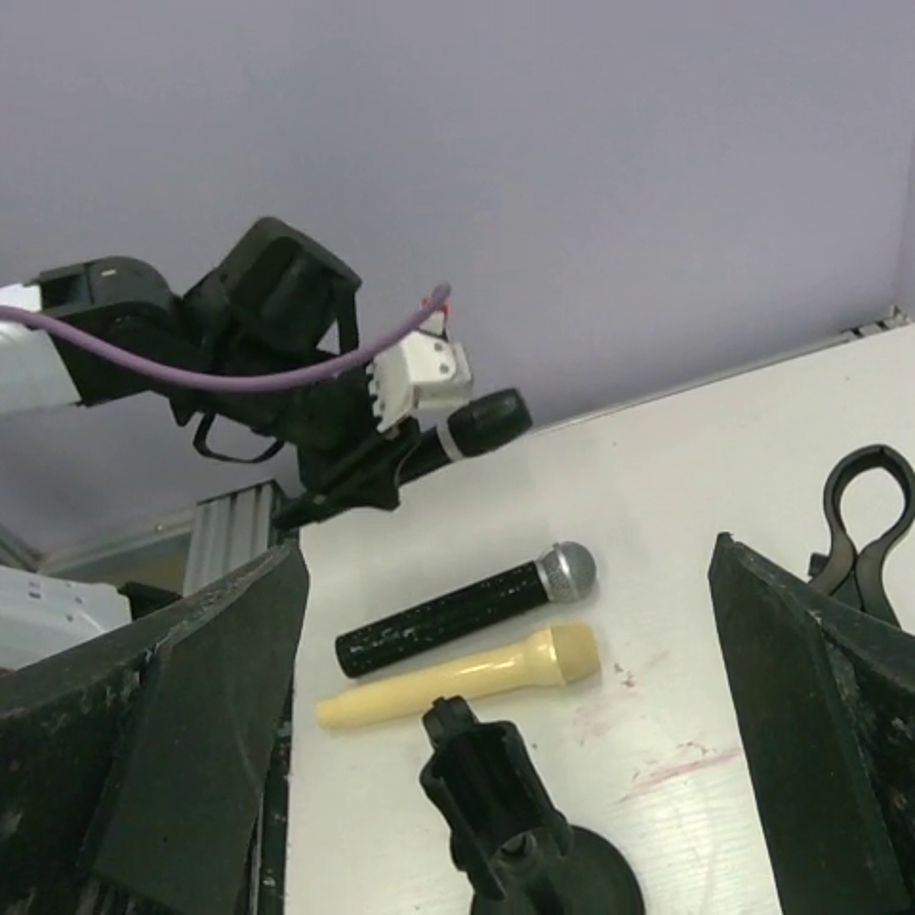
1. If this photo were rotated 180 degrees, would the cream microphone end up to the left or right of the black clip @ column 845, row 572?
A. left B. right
B.
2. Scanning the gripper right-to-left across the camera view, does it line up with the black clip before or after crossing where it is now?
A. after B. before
B.
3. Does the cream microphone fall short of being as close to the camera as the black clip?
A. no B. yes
B.
